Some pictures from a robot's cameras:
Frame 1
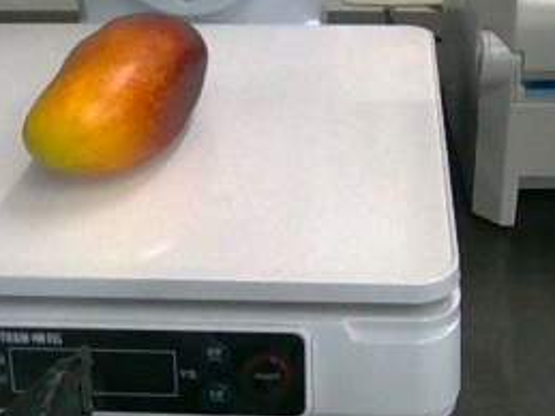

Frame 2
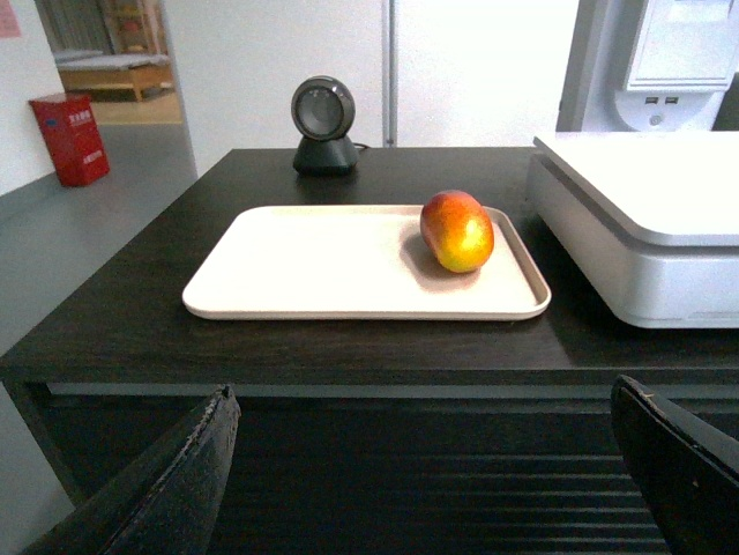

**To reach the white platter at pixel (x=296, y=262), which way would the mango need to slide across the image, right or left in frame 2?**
left

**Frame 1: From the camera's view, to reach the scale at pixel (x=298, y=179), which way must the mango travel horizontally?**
right

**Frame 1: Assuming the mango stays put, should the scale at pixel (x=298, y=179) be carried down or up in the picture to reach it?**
up

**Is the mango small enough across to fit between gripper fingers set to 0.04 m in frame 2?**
no

